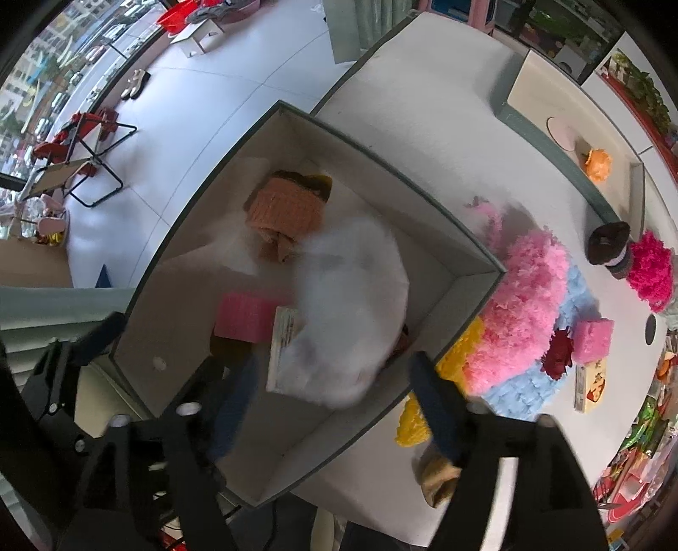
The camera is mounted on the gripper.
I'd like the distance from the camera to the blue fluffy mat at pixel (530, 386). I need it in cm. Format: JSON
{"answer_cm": 21.7}
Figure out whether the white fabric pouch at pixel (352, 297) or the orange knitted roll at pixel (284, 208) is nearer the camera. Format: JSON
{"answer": "white fabric pouch"}
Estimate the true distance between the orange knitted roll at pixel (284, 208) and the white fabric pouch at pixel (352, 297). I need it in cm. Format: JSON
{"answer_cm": 9.4}
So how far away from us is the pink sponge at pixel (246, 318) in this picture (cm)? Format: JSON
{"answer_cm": 23.5}
